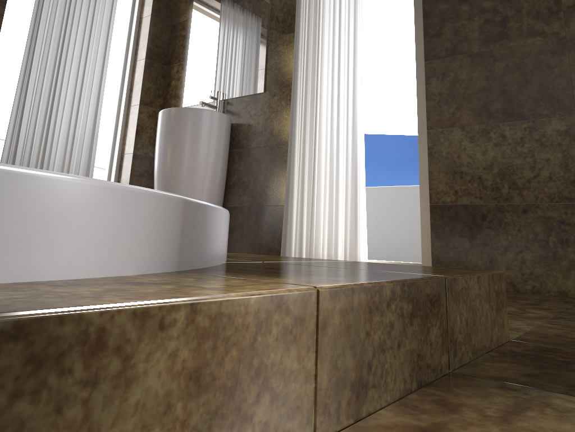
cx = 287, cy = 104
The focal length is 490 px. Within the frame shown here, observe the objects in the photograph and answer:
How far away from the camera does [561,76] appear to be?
208 cm

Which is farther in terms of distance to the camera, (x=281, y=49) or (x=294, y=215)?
(x=281, y=49)

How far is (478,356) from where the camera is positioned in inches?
30.0

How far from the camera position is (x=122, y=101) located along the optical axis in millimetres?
3623

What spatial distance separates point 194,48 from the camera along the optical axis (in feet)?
11.9

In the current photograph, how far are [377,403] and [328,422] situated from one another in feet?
0.31

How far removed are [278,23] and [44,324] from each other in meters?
2.99

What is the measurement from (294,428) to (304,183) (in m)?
2.30

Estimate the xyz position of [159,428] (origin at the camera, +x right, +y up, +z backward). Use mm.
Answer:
(-77, -194, -290)

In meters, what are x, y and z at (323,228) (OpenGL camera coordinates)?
(0.19, -0.65, -2.55)

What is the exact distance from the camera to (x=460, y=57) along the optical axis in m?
2.37

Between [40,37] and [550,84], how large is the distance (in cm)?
280

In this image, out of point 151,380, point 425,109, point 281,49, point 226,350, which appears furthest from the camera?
point 281,49

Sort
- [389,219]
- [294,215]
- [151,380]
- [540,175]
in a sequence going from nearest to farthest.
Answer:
1. [151,380]
2. [540,175]
3. [294,215]
4. [389,219]

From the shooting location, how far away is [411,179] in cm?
1672

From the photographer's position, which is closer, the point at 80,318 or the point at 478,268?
the point at 80,318

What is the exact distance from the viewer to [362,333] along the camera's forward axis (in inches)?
19.3

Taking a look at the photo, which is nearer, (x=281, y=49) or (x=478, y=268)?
(x=478, y=268)

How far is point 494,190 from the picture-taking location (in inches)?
83.9

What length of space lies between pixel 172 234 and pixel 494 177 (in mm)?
1912

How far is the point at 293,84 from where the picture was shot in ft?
9.53

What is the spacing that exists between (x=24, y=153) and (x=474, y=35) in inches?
99.7

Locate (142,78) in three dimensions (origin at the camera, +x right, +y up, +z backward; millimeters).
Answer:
(-1069, 190, -3589)
